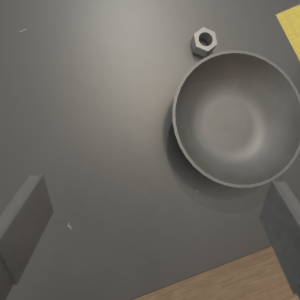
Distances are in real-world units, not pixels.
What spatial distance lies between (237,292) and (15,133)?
2.801 feet

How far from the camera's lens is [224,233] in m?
0.276

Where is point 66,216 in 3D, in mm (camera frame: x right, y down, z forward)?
(-88, 70, 259)

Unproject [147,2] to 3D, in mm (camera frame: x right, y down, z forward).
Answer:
(-3, -176, 293)

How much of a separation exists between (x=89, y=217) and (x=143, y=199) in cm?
6.0

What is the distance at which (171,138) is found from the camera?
0.280 metres

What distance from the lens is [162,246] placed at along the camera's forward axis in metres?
0.267

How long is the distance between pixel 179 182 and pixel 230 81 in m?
0.131

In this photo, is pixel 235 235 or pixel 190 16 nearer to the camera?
pixel 235 235

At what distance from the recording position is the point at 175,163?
27.8cm

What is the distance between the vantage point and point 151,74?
28.5cm

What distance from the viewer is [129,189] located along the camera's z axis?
26.9cm

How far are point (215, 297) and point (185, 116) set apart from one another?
0.786 meters

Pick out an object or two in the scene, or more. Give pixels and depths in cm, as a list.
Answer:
- nut [207, 37]: 29.1 cm
- bowl [239, 119]: 28.7 cm

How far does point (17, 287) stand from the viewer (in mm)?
247

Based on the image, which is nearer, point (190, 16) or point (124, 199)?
point (124, 199)

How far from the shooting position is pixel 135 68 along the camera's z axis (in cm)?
28.3
